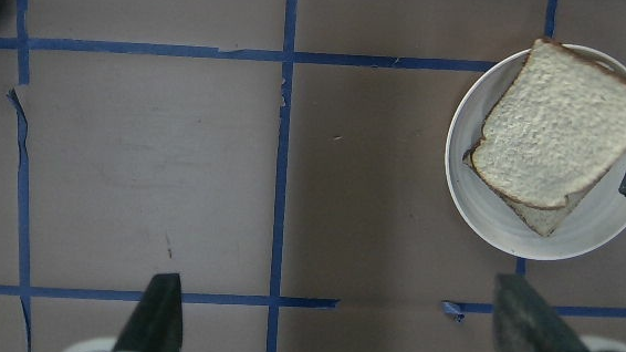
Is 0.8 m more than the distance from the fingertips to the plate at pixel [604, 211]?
yes
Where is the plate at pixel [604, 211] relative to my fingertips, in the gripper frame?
0.284 m to the right, 0.085 m down, 0.327 m forward
